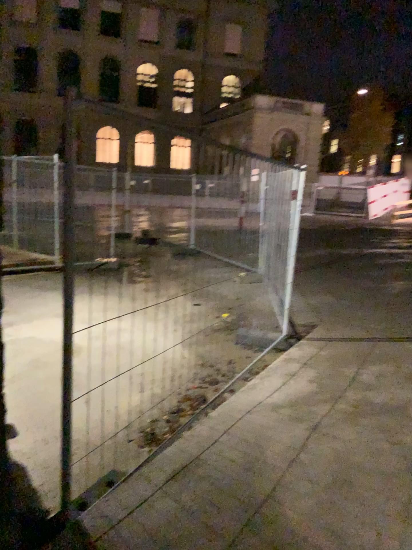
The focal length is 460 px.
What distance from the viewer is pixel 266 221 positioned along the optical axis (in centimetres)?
413

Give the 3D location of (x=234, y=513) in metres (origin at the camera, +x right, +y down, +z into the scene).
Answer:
(0.13, 1.10, 2.05)

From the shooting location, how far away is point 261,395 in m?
3.47

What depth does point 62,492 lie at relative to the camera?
1985 mm

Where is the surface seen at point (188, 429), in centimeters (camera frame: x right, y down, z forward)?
(-10, 100, 286)

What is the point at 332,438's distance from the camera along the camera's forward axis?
286 cm

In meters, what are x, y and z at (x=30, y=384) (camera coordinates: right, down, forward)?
(-1.42, 0.94, 3.72)

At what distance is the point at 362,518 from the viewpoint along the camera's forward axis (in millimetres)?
2117

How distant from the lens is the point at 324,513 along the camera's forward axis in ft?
6.95

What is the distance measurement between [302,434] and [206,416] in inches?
24.9

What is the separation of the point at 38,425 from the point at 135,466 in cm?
105

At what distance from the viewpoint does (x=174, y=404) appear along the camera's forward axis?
3361 millimetres

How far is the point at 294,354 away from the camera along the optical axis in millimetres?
4594

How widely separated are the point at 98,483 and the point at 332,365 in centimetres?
267

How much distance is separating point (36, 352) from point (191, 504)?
2.76m

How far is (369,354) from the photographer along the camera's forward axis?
186 inches

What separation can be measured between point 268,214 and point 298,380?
58.0 inches
